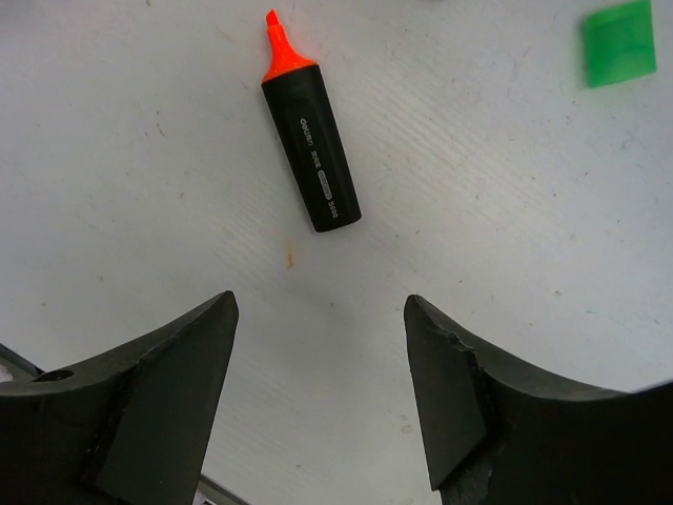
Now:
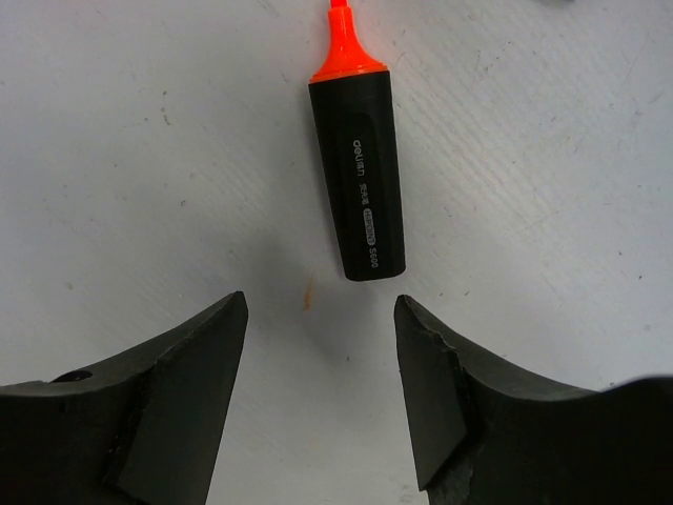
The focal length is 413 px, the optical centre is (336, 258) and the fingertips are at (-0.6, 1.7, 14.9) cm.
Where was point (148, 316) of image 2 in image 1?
[167, 293]
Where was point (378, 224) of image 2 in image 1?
[331, 182]
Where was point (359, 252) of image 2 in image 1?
[320, 206]
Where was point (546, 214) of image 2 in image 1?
[465, 155]
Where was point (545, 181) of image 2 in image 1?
[458, 129]
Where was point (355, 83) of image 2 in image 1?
[294, 76]
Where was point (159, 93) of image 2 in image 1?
[153, 113]
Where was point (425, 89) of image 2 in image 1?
[350, 76]
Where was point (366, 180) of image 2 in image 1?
[315, 148]
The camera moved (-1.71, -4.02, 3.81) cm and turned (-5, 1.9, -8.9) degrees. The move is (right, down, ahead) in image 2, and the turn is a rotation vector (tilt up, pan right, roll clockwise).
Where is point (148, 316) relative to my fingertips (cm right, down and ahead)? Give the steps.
Same point in image 1: (167, 293)
Lens distortion: small
Without the rotation = (167, 293) rotated by (5, -1.9, 8.9) degrees = (150, 229)
Shift in y = 229 - 316 = -87 px
Pixels from centre = 229 - 258 = -29 px
Depth = (focal length · move down - pixels from centre · move ahead) / shift = (413 · (-4.02) - (-29) · 3.81) / (-87) = (-1660.26 - (-110.49)) / (-87) = -1549.77 / (-87) = 17.8 cm
Right of the camera = (x - centre x) · depth / focal length = (148 - 336) · 17.8 / 413 = -8.1 cm
Down from the camera = (y - centre y) · depth / focal length = (316 - 258) · 17.8 / 413 = 2.5 cm
Offset = (right, down, depth) - fingertips = (-8.1, 2.5, 17.8) - (-0.6, 1.7, 14.9) = (-7.5, 0.8, 2.9) cm
Is that point where the fingertips would close? no
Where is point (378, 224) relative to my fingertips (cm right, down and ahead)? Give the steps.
Same point in image 1: (331, 182)
Lens distortion: small
Without the rotation = (331, 182) rotated by (5, -1.9, 8.9) degrees = (332, 143)
Shift in y = 143 - 224 = -81 px
Pixels from centre = 143 - 258 = -115 px
Depth = (focal length · move down - pixels from centre · move ahead) / shift = (413 · (-4.02) - (-115) · 3.81) / (-81) = (-1660.26 - (-438.15)) / (-81) = -1222.11 / (-81) = 15.1 cm
Right of the camera = (x - centre x) · depth / focal length = (378 - 336) · 15.1 / 413 = 1.5 cm
Down from the camera = (y - centre y) · depth / focal length = (224 - 258) · 15.1 / 413 = -1.2 cm
Offset = (right, down, depth) - fingertips = (1.5, -1.2, 15.1) - (-0.6, 1.7, 14.9) = (2.1, -2.9, 0.2) cm
Is that point where the fingertips would close? no
